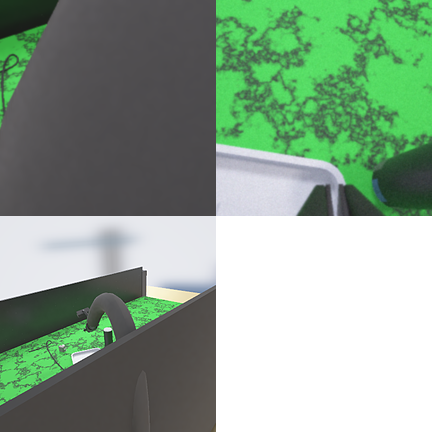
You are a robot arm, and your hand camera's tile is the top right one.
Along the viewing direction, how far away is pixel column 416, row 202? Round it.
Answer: 21 centimetres
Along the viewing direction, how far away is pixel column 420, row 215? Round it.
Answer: 27 centimetres
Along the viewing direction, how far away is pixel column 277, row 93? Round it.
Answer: 29 centimetres
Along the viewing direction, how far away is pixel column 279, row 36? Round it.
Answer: 32 centimetres
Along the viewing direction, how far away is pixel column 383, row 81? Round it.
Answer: 33 centimetres
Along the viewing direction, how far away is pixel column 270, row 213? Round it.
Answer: 24 centimetres
